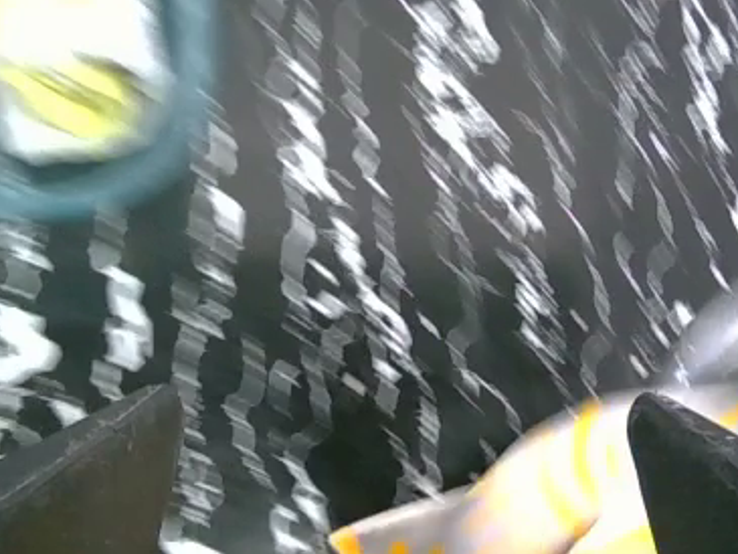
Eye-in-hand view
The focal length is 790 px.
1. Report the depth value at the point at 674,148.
Approximately 57.0 centimetres.
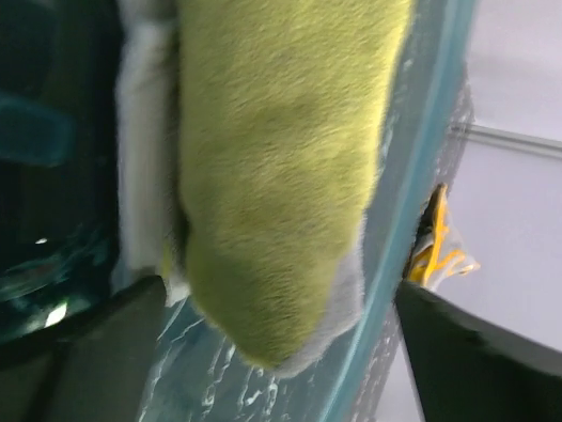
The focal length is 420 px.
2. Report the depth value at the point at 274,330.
Approximately 12.0 centimetres.
